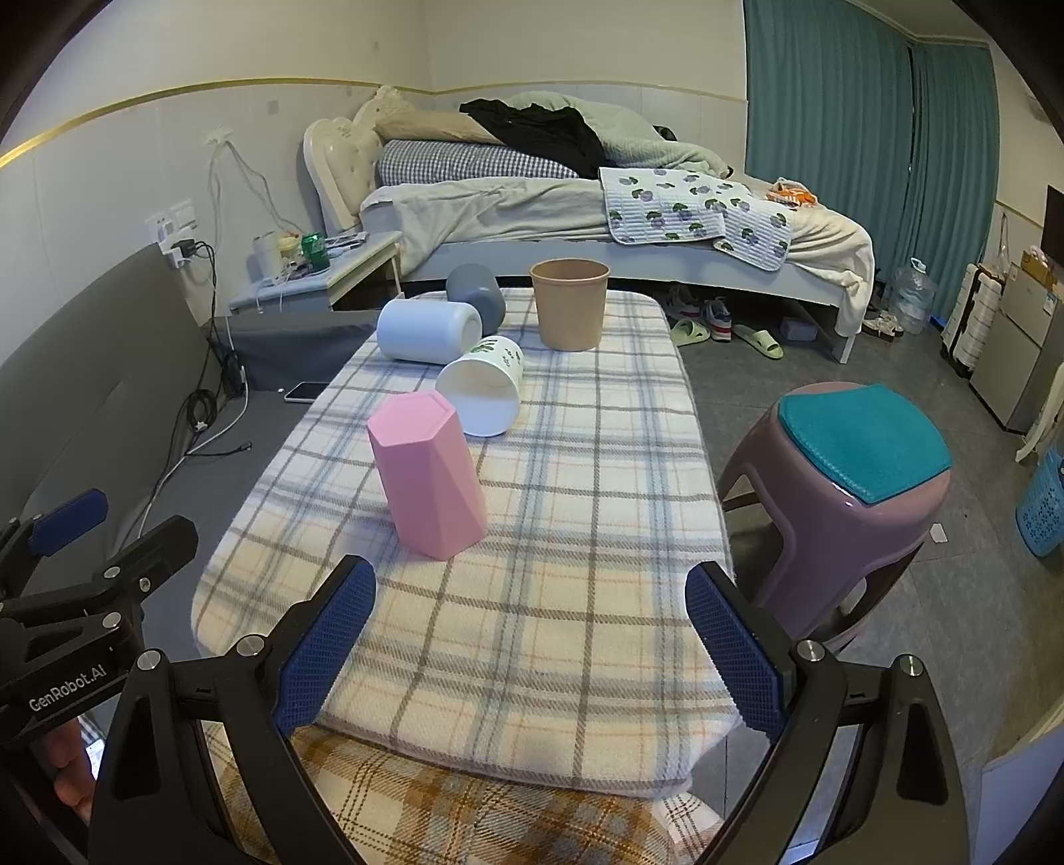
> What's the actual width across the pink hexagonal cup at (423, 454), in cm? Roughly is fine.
about 6 centimeters
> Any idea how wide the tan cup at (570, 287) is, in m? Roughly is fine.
about 0.07 meters
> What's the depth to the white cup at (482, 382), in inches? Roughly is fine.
about 13 inches
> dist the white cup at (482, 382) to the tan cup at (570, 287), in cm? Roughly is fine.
about 16 centimeters
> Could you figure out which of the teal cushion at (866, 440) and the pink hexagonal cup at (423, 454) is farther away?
the teal cushion
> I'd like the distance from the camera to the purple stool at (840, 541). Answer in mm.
about 347 millimeters
